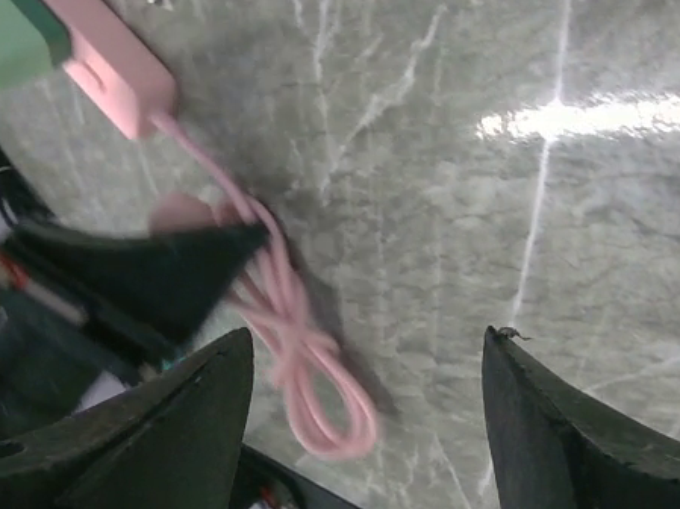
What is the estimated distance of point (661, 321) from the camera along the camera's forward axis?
200 mm

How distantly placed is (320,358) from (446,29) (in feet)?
0.721

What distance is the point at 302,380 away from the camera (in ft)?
1.200

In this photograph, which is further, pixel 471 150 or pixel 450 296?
pixel 450 296

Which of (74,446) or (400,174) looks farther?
(400,174)

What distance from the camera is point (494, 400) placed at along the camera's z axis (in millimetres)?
125

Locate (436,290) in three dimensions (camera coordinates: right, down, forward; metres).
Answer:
(0.046, 0.017, 0.278)

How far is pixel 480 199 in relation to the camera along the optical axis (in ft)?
0.751

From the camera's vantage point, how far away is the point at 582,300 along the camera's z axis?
22.0 centimetres

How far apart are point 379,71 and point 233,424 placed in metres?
0.151

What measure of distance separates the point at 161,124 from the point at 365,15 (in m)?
0.170

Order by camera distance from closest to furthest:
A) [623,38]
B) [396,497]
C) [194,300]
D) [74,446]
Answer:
[74,446] < [623,38] < [194,300] < [396,497]

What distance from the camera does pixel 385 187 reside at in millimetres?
265

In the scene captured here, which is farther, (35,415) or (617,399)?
(35,415)

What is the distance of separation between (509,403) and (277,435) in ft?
1.580

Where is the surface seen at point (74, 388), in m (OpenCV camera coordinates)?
(-0.126, 0.064, 0.292)

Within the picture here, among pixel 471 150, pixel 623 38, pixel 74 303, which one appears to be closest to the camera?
pixel 623 38

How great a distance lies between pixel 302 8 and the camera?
24.2cm

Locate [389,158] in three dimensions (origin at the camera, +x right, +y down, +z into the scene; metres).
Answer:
(0.021, -0.041, 0.253)

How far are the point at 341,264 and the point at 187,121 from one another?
12.7 cm

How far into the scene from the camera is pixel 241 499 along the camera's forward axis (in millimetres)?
651

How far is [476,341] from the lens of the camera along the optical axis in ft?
0.911

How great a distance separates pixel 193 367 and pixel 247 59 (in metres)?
0.203
